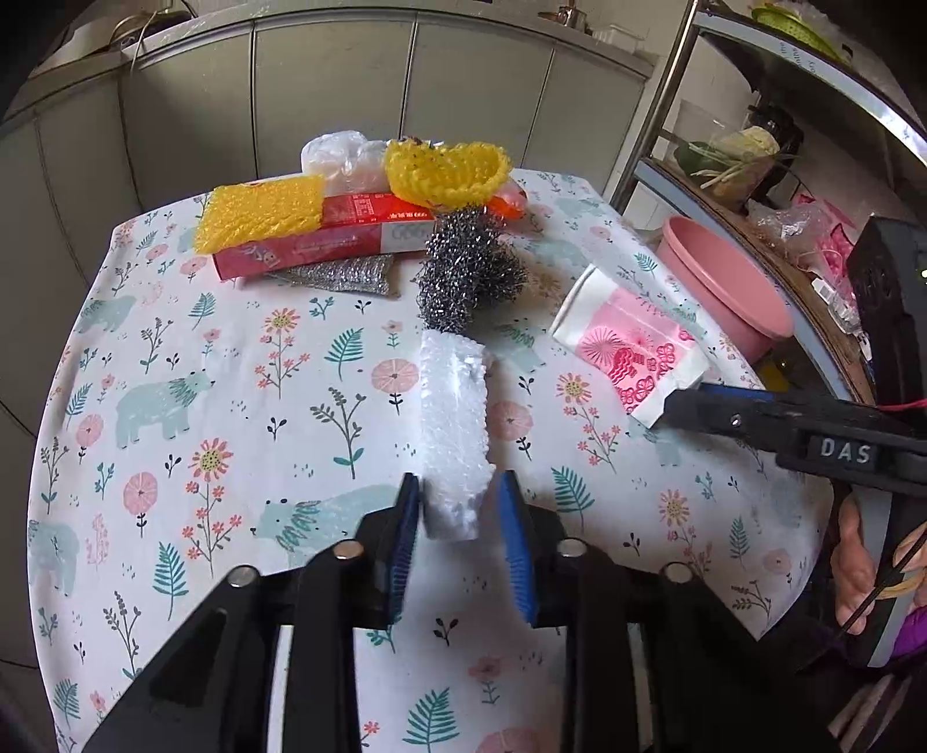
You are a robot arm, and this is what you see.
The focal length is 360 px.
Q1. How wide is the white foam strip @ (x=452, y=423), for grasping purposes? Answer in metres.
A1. 0.026

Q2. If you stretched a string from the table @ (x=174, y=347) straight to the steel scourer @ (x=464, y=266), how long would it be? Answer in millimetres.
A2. 168

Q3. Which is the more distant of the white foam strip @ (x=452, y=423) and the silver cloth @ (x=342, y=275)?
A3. silver cloth

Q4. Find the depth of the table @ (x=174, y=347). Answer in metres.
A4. 0.154

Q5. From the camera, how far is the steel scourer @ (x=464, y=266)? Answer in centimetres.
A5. 16.3

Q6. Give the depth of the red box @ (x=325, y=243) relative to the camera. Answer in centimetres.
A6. 18.8

